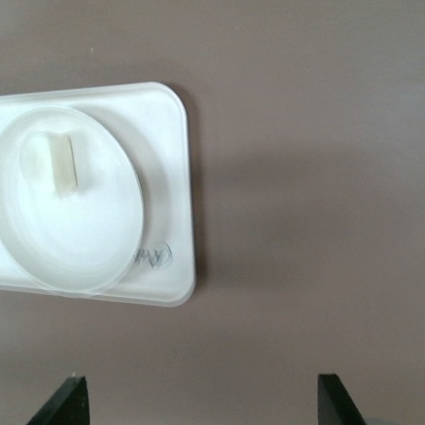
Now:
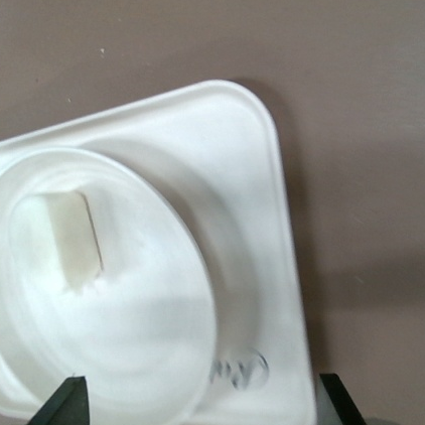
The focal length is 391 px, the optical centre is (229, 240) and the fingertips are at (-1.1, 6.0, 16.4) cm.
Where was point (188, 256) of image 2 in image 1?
[132, 185]
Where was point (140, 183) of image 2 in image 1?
[108, 135]
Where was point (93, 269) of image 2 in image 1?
[71, 184]
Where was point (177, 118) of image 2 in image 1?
[133, 100]
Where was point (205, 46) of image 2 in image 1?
[154, 62]
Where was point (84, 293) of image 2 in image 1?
[61, 201]
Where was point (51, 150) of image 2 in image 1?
[54, 106]
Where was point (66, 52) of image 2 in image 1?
[67, 45]
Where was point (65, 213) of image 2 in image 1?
[58, 146]
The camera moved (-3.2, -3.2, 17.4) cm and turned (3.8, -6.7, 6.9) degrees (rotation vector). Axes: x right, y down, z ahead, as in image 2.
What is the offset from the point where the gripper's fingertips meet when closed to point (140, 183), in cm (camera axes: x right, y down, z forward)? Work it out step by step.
Match in image 1: (108, 135)
Lens distortion: small
Without the rotation = (108, 135) rotated by (-3.8, 6.7, -6.9) degrees = (148, 177)
Disparity in x = 148 − 140 = 8 px, too small to triangulate
Depth by eye ≈ 22.3 cm
Right of the camera = (x − centre x) × depth / focal length = (140 − 229) × 22.3 / 391 = -5.1 cm
Down from the camera = (y − centre y) × depth / focal length = (183 − 240) × 22.3 / 391 = -3.3 cm
From the fingertips = (right, down, depth) − fingertips = (-5.1, -3.3, 22.3) − (-1.1, 6.0, 16.4) = (-4.0, -9.3, 5.9) cm
Between the fingers? no
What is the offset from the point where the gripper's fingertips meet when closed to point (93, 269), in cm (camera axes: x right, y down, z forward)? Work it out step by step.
Match in image 1: (71, 184)
Lens distortion: small
Without the rotation = (71, 184) rotated by (-3.8, 6.7, -6.9) degrees = (119, 228)
Disparity in y = 228 − 269 = -41 px
Pixels from centre = 228 − 240 = -12 px
Depth = (focal length × move down − pixels from centre × move ahead) / disparity = (391 × (-3.2) − (-12) × 17.4) / (-41) = (-1251.2 − (-208.8)) / (-41) = -1042.4 / (-41) = 25.4 cm
Right of the camera = (x − centre x) × depth / focal length = (93 − 229) × 25.4 / 391 = -8.8 cm
Down from the camera = (y − centre y) × depth / focal length = (269 − 240) × 25.4 / 391 = 1.9 cm
From the fingertips = (right, down, depth) − fingertips = (-8.8, 1.9, 25.4) − (-1.1, 6.0, 16.4) = (-7.7, -4.1, 9.0) cm
Between the fingers? no
